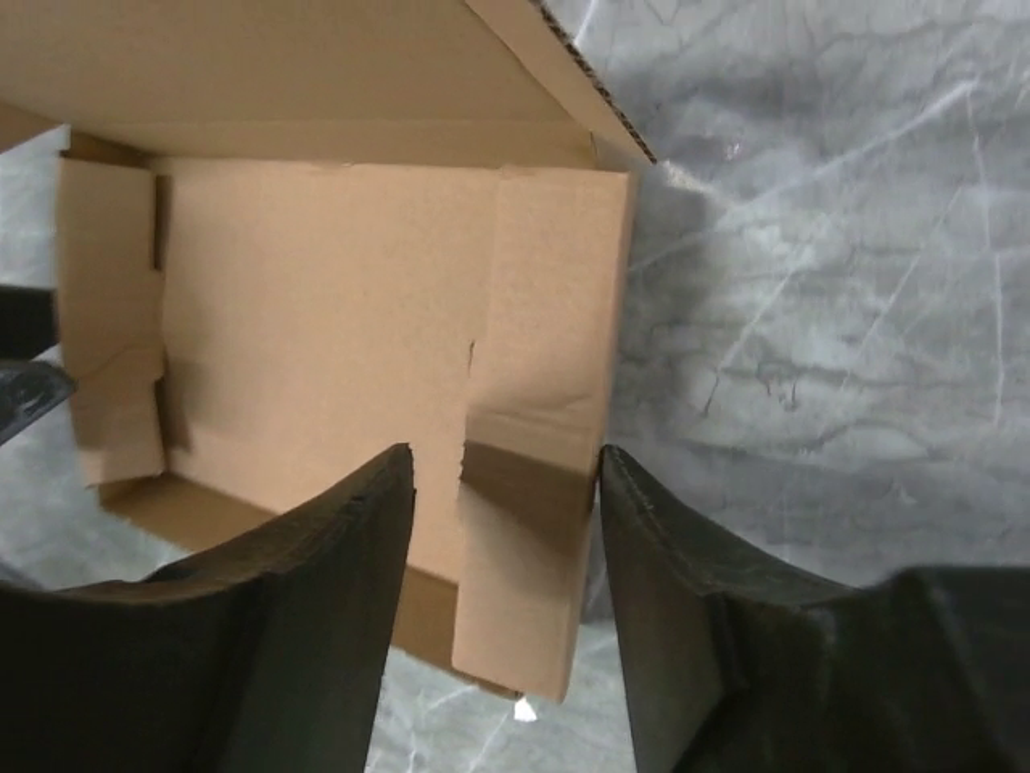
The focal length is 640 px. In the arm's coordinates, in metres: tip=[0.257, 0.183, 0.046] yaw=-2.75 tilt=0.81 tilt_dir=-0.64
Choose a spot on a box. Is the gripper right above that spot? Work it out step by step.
Box: pixel (345, 218)
Going straight down, the gripper lands at: (504, 461)
Offset right in the image ≈ -0.079 m
Offset up in the image ≈ 0.060 m
Image right, in the arm's axes = (cos(yaw), sin(yaw)) = (cos(-2.75), sin(-2.75)) = (-0.924, -0.382)
Image up, in the arm's axes = (-sin(yaw), cos(yaw)) = (0.382, -0.924)
Move = offset right × image right + offset up × image up = -0.079 × (-0.924, -0.382) + 0.060 × (0.382, -0.924) = (0.096, -0.025) m
Target = tip + move = (0.257, 0.183) + (0.096, -0.025) = (0.353, 0.158) m
Length of the move = √(0.096² + (-0.025)²) = 0.099 m
Lined up (within 0.02 m)? 0.099 ≥ 0.02, so no
